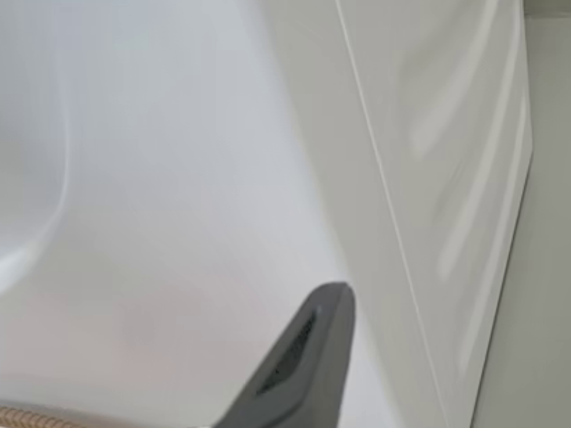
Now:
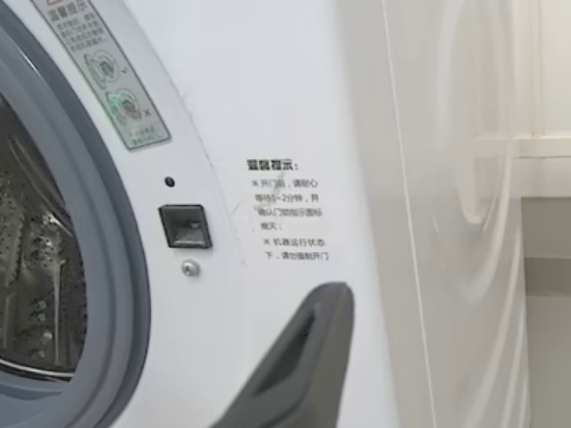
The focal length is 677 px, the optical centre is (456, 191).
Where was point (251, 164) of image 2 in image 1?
out of view
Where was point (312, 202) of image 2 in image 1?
out of view
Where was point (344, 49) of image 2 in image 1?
out of view
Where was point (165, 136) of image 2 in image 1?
out of view
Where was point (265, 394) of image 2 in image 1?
on the gripper
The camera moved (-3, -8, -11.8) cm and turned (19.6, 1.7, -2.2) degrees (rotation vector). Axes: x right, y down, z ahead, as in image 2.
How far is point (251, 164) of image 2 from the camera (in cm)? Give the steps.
In image 1: out of view, so can't triangulate
Depth by eye ≈ 28.1 cm
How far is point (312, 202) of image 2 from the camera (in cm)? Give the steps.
In image 1: out of view, so can't triangulate
Depth by eye ≈ 28.2 cm
